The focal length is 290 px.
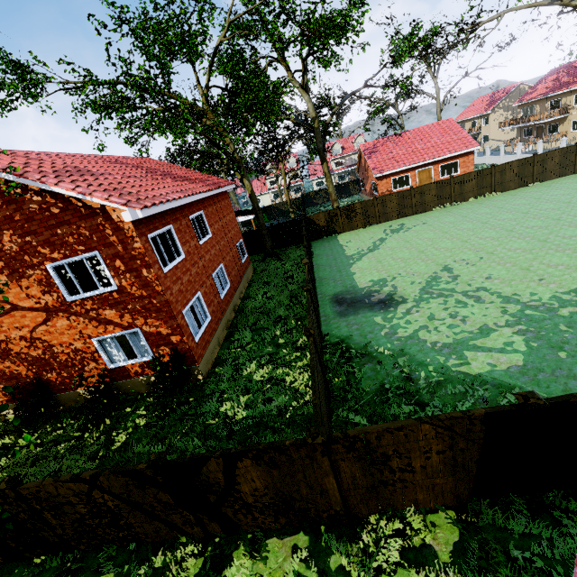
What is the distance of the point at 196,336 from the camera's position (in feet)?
38.0

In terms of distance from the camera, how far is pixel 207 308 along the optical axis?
1315cm

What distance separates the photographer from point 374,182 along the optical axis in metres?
32.5

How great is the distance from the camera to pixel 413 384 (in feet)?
27.6

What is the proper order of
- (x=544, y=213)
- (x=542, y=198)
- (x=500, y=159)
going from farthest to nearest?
1. (x=500, y=159)
2. (x=542, y=198)
3. (x=544, y=213)

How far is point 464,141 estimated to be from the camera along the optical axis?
1177 inches

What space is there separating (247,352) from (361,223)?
60.8ft

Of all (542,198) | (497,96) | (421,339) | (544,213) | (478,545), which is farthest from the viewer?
(497,96)

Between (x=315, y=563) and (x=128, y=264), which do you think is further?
(x=128, y=264)

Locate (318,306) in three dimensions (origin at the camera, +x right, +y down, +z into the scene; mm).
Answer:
(1530, 891, 14617)

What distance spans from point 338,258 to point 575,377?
47.7ft

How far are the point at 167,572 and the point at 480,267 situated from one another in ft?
51.7

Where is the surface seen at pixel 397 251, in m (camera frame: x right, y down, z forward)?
(7.12, -2.45, 18.91)

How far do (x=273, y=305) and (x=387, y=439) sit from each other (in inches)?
445

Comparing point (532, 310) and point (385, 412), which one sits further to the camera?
point (532, 310)

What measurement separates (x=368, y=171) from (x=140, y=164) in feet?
86.5

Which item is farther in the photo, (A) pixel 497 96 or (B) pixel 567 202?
(A) pixel 497 96

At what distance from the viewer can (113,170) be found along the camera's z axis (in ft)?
40.7

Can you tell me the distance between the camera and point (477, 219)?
20.4 metres

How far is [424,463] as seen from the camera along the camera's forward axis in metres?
5.10

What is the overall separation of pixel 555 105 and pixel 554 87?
7.57 ft

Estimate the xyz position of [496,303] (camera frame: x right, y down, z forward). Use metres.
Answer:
(7.94, 0.57, 11.02)

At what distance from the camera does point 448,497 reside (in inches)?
214
